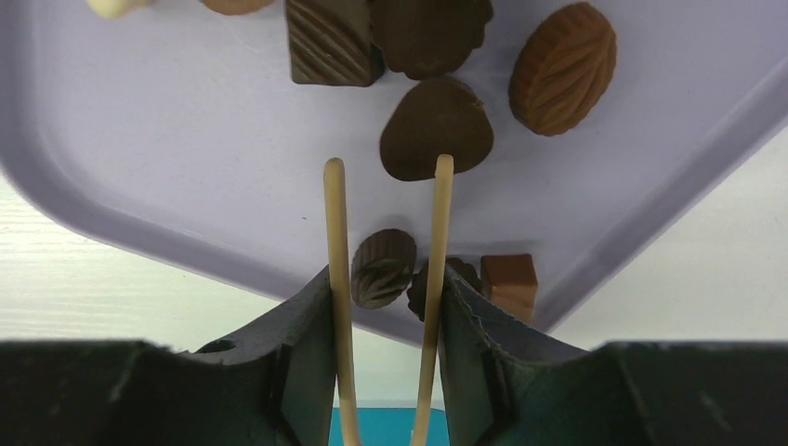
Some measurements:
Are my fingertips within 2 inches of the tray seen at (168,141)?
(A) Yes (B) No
B

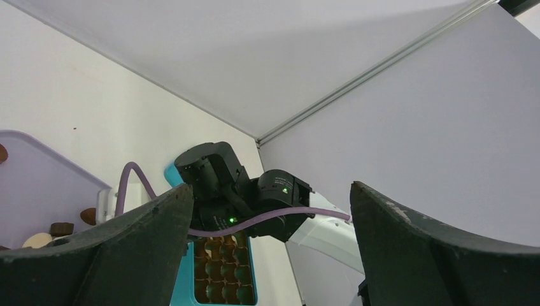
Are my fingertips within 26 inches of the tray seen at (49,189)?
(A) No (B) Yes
B

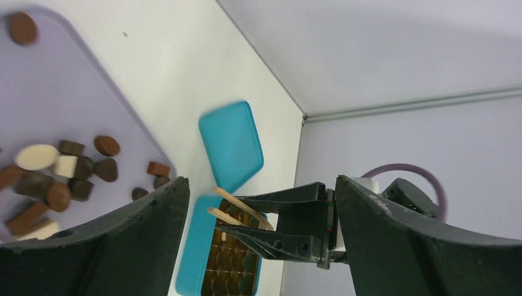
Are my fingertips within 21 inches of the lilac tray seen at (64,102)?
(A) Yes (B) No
A

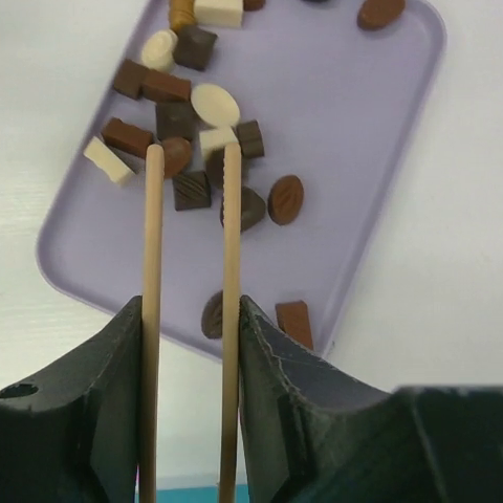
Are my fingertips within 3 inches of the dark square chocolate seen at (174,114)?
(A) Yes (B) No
B

